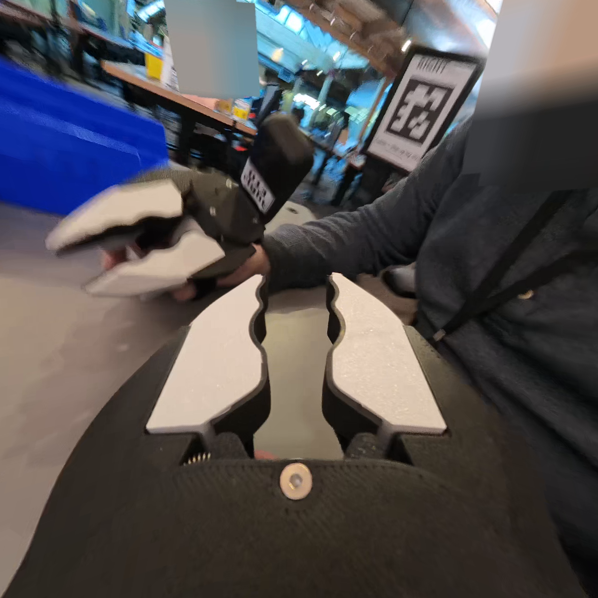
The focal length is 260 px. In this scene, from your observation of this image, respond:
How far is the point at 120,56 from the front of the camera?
406.2 cm

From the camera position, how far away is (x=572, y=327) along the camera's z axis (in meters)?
0.223

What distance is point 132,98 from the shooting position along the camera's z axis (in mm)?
1442

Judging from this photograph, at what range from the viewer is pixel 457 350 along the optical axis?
0.994ft

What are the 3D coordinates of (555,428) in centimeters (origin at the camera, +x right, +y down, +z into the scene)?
(22.5, 11.4, 23.1)

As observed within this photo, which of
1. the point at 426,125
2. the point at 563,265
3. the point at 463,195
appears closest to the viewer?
the point at 563,265

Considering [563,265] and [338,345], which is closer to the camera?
[338,345]

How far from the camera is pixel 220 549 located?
41 millimetres

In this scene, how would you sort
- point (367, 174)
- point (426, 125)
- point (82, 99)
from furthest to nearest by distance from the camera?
point (367, 174) → point (426, 125) → point (82, 99)

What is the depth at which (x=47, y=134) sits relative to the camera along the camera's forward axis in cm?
25.0

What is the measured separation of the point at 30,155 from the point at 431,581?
0.407m

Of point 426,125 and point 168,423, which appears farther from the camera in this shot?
point 426,125

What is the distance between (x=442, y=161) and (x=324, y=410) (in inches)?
15.38

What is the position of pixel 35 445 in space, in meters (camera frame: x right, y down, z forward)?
(-0.150, 0.084, 0.148)

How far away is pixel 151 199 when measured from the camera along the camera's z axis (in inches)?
7.38

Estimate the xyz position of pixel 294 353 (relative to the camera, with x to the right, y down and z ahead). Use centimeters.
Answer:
(-0.5, 5.9, 28.3)

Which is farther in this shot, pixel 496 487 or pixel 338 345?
pixel 338 345

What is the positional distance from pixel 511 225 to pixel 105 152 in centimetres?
42.5

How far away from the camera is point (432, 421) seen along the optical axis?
0.063 metres

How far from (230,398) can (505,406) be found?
1.020 feet

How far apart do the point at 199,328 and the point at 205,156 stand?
92.20 inches

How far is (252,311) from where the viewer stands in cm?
9.9

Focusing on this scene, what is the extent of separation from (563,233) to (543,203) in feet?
0.112
